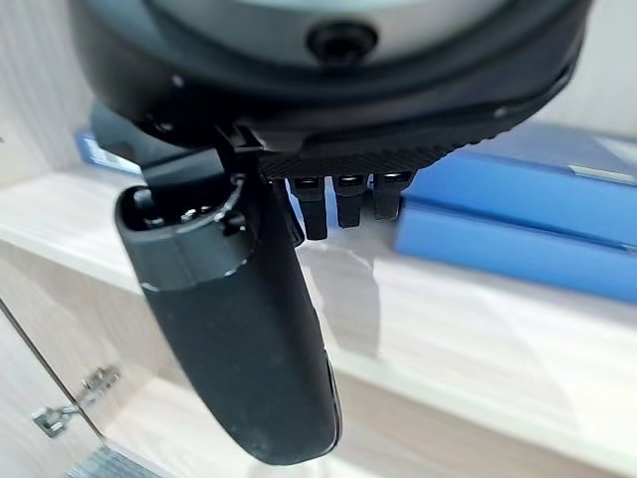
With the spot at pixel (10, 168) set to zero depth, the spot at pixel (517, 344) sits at -10 cm.
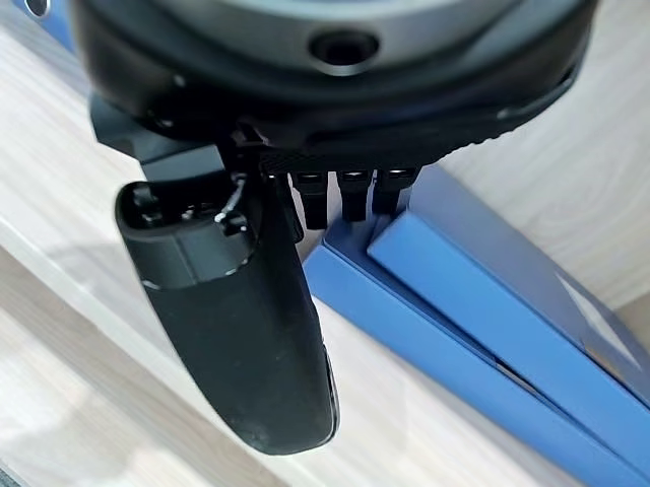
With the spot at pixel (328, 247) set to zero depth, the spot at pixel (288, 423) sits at -7 cm.
